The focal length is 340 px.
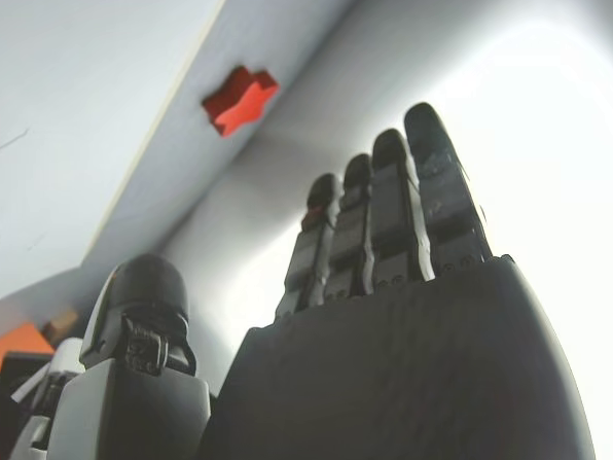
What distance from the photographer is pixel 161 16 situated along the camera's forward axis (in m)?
0.148

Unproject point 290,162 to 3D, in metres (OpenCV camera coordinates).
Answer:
(-0.017, -0.073, 0.368)

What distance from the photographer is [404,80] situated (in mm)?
286

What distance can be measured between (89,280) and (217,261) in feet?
0.467

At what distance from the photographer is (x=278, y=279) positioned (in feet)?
1.435

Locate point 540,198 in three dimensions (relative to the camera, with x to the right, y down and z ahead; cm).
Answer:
(20.6, -2.8, 29.1)

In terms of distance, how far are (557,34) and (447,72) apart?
3.05 inches

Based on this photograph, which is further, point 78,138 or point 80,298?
point 80,298

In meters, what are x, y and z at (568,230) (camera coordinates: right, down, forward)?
(0.234, 0.000, 0.293)

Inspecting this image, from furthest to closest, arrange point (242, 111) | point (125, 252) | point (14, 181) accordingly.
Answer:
1. point (125, 252)
2. point (242, 111)
3. point (14, 181)

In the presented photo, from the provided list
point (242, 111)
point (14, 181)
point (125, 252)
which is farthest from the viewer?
point (125, 252)

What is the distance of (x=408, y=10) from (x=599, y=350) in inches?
14.25

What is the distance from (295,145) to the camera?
1.165 feet

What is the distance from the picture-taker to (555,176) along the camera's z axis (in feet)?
0.918

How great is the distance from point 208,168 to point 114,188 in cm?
12.3

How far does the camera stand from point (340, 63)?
299mm

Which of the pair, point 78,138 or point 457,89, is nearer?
point 78,138

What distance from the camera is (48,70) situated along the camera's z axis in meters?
0.131

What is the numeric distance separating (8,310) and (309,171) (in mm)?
300

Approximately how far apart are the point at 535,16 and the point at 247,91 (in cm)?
21.4

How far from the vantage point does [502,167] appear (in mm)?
292

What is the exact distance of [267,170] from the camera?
1.260ft
